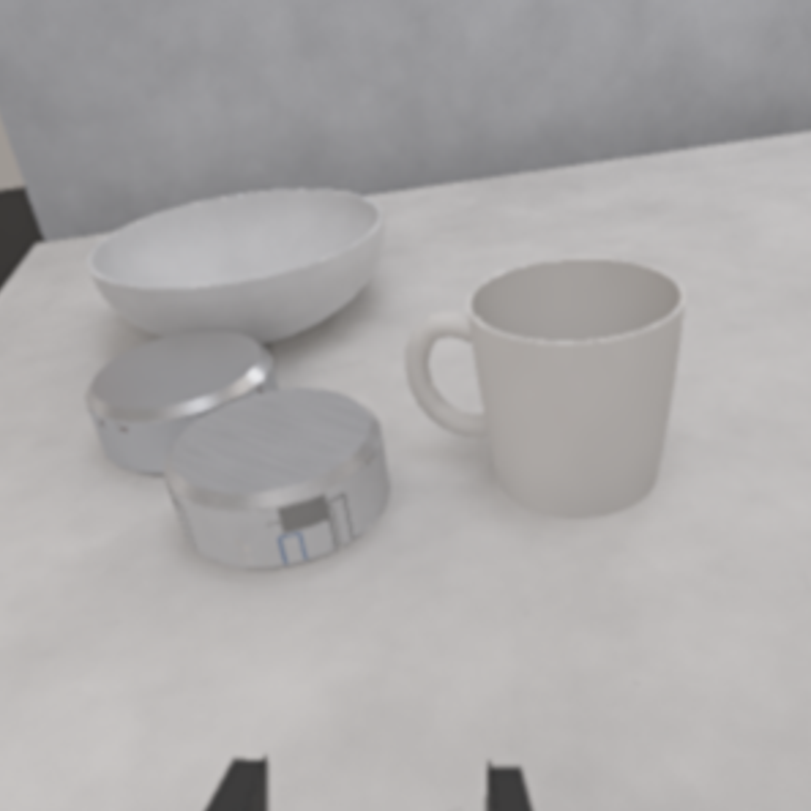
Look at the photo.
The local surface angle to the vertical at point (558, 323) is 4°.
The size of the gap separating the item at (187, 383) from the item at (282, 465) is 5 millimeters.
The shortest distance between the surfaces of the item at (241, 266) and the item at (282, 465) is 82 millimeters.
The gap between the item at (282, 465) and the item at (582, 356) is 18 millimeters.
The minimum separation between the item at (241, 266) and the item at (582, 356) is 114 millimeters.
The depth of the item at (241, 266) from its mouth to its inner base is 49 millimeters.
